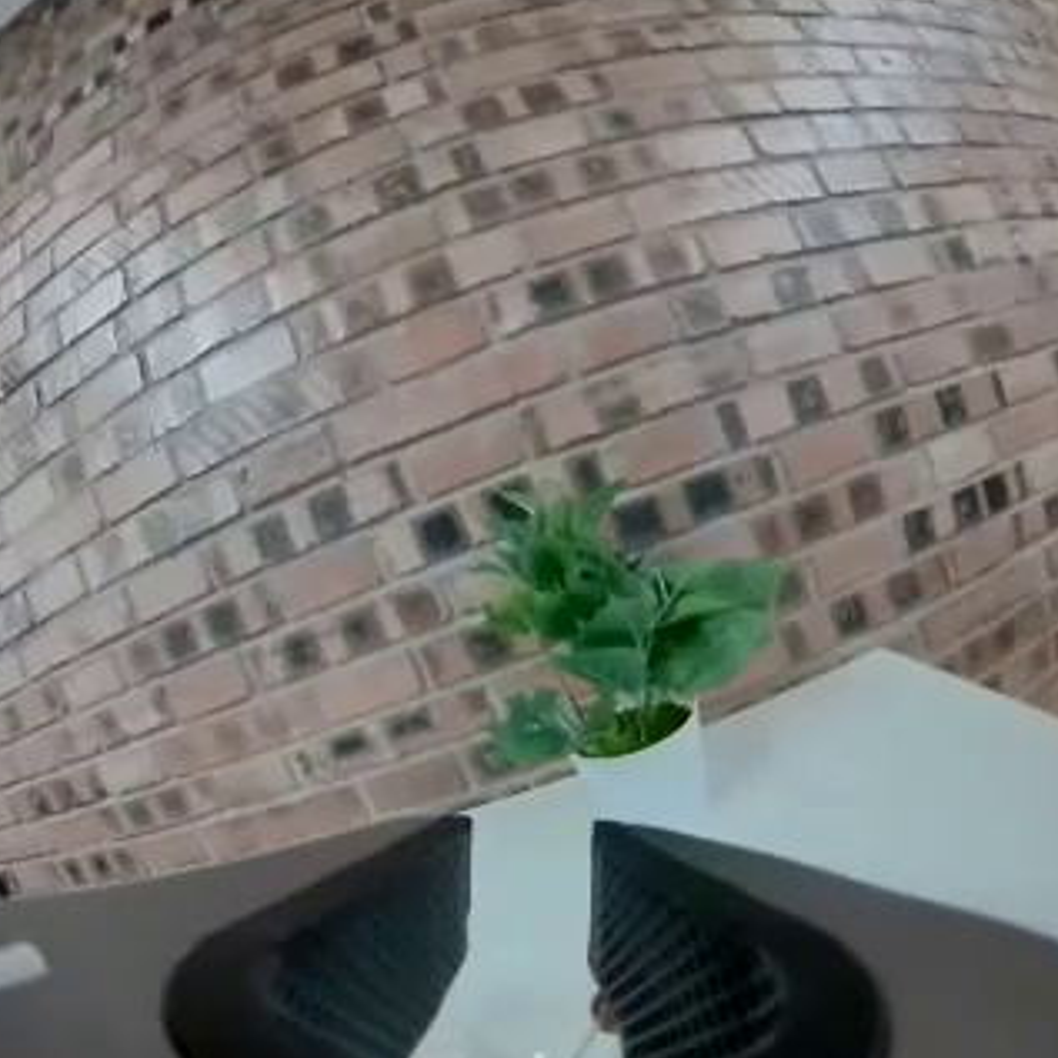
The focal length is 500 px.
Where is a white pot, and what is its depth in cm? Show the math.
Position in the image: (655, 785)
Edge pixels: (596, 809), (706, 761)
Size in the image = √((706 - 596)² + (809 - 761)²) = 120 px
Physical size ≈ 9.1 cm
Depth = focal length · physical size / size in the image = 500 · 9.1 / 120 = 37.9 cm
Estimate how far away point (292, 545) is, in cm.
48.7
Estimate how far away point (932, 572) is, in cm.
50.4
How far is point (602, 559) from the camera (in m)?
0.343
